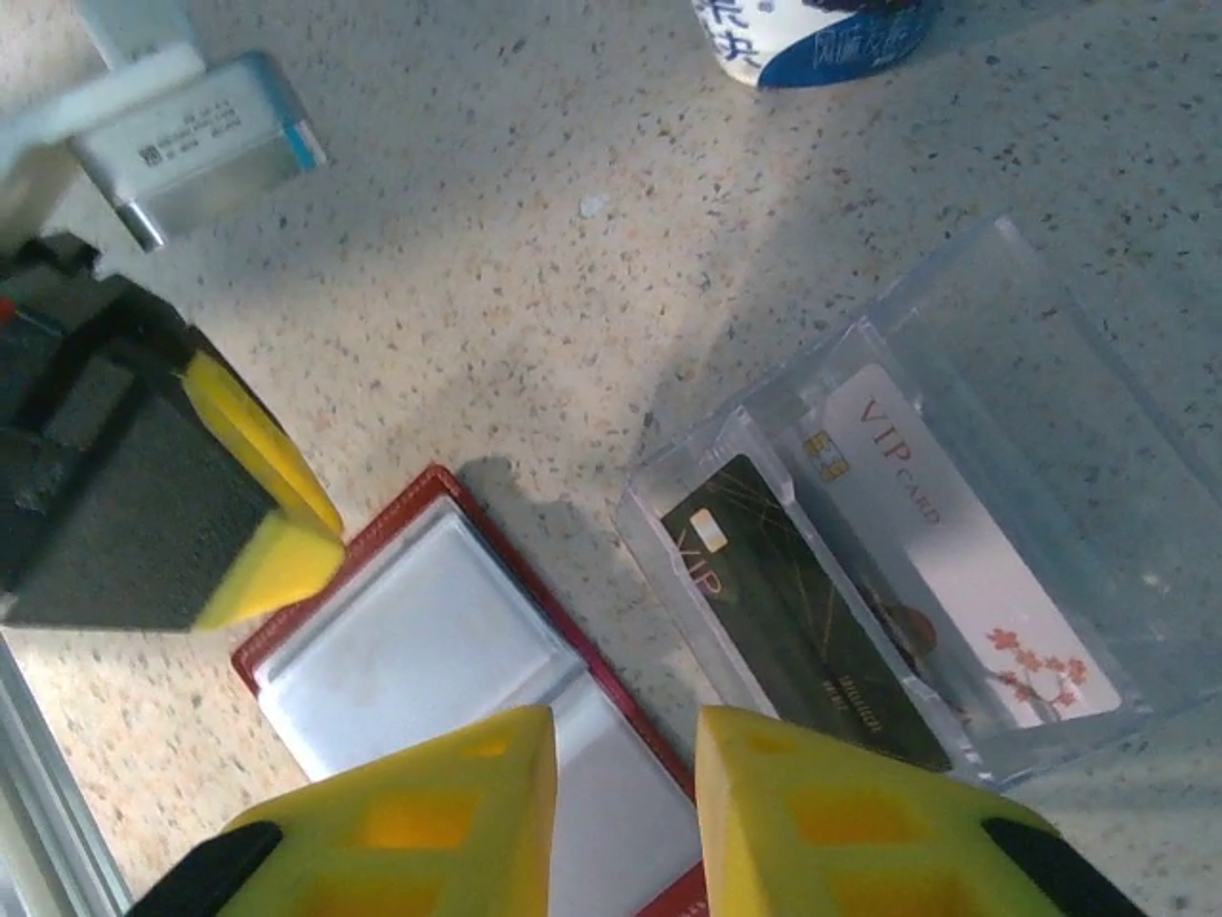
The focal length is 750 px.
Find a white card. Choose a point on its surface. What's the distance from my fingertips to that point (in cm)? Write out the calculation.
Where the fingertips would meet: at (624, 744), depth: about 9.3 cm
White card: at (930, 535), depth: about 16.8 cm
Forward = object depth - fingertip depth = 16.8 - 9.3 = 7.5 cm
Right of the fingertips: about 7.0 cm
Down from the fingertips: about -1.9 cm
Straight-line distance = sqrt(forward^2 + right^2 + down^2) = sqrt(7.5^2 + 7.0^2 + (-1.9)^2) = 10.4 cm
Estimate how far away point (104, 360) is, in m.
0.149
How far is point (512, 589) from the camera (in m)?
0.228
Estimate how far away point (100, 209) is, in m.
0.292
